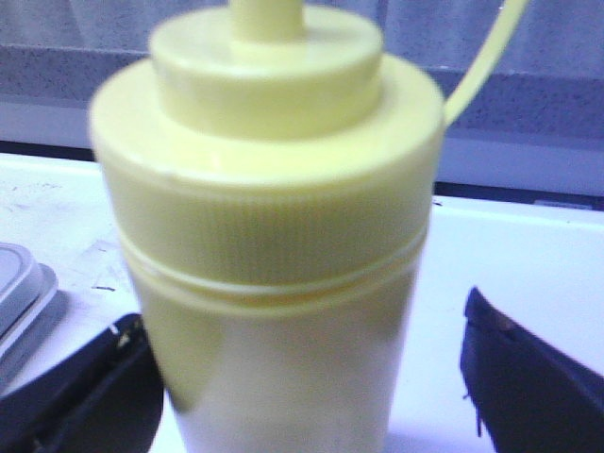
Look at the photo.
(1) lateral offset of the bottle at column 267, row 150 from the gripper fingers? Answer in m.
Solution: Left by 0.007 metres.
(2) How far is the bottle at column 267, row 150 from where the picture was taken? Answer in m.
Solution: 0.068 metres.
